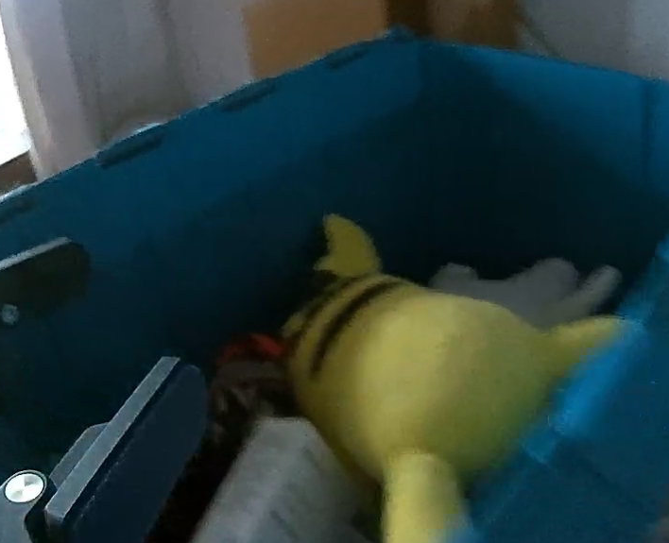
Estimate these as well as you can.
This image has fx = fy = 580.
<question>If you measured from the camera, would the surface at (279, 422) or the surface at (117, 38) be closer?</question>
<answer>The surface at (279, 422) sits closer.</answer>
<question>If you measured from the camera, would the surface at (566, 265) or the surface at (87, 206) be closer?</question>
<answer>The surface at (87, 206) sits closer.</answer>
<question>If you measured from the camera, would the surface at (283, 107) or the surface at (91, 476) be closer?</question>
<answer>The surface at (91, 476) sits closer.</answer>
<question>Distance of the surface at (283, 107) relative to the surface at (566, 265)? A rough figure will do.</question>
<answer>About 31 centimetres apart.</answer>
<question>Where along the depth axis is the surface at (565, 315), counting from the camera? A rough figure will do.</question>
<answer>Its depth is about 45 centimetres.</answer>
<question>Taking depth into account, what's the distance between the surface at (565, 315) and the surface at (91, 476)? A rough figure will do.</question>
<answer>~44 centimetres</answer>
